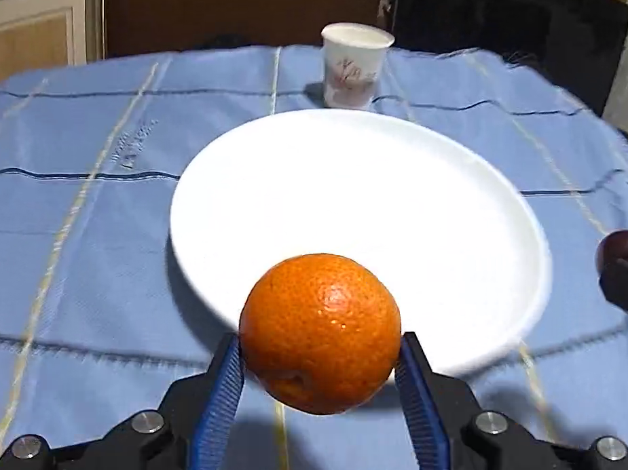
Suppose I mirror this picture across its vertical axis. Would the blue checked cloth @ x=52, y=235 then appear on the right or left?
Answer:
Right.
Which would a lidar pulse from the camera bounce back from later: the paper cup or the orange @ x=320, y=332?
Answer:
The paper cup.
Suppose one were moved onto the camera's line of sight to the other, both keeping their distances. Which of the orange @ x=320, y=332 or the paper cup would do the blocking?
Answer:
The orange.
If a waterline drawn on the image rose steadily from its bottom edge, which of the paper cup or the orange @ x=320, y=332 would it reach first?
Answer:
The orange.
